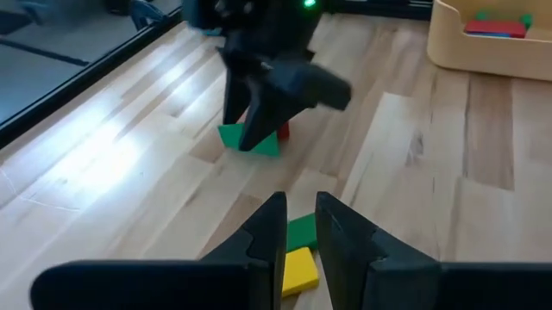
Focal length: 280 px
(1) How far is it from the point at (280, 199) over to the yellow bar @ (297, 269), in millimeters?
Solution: ~122 millimeters
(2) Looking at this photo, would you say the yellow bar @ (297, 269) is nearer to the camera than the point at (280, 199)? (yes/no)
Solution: no
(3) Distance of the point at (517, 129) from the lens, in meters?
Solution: ~0.280 meters
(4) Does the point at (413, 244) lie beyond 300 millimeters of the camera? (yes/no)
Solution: no
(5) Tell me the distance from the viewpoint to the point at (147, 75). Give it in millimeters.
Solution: ~429 millimeters
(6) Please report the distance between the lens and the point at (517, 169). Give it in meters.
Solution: ~0.251 meters
